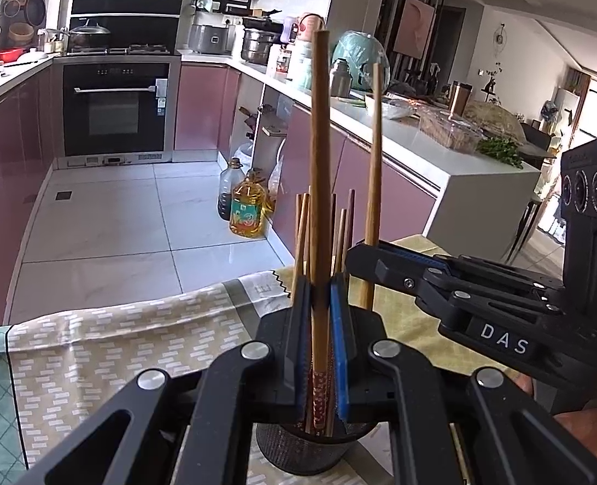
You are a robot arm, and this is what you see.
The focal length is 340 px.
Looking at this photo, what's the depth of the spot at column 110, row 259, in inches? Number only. 55.5
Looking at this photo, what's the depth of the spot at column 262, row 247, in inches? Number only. 68.7
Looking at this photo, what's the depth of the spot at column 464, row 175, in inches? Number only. 28.7
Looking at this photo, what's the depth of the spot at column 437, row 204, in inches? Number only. 29.4
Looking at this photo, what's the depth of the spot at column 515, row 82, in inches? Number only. 163.4
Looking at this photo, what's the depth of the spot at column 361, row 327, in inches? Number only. 3.8
